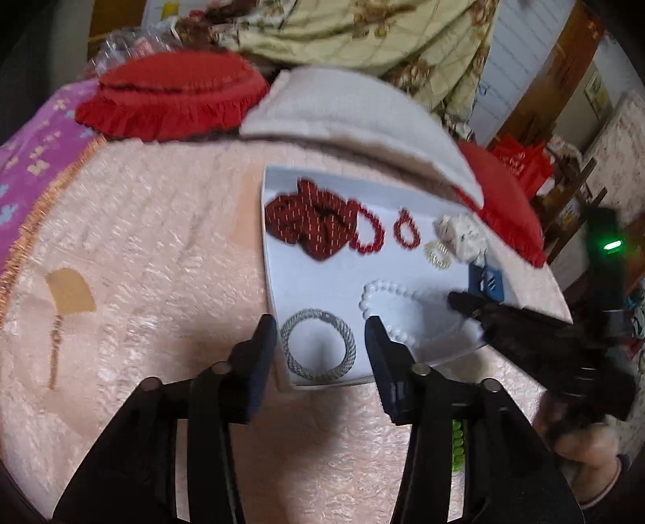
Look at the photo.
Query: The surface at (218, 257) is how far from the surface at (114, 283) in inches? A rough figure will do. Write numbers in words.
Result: four inches
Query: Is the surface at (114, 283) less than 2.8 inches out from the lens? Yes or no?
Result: no
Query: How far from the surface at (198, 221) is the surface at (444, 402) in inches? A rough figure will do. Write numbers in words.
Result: nine inches
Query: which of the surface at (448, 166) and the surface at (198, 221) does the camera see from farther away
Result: the surface at (448, 166)
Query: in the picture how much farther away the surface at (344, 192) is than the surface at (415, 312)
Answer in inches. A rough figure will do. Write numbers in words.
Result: two inches
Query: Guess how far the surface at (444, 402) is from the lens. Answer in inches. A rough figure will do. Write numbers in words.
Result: two inches
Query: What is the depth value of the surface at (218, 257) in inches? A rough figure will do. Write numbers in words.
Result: eight inches
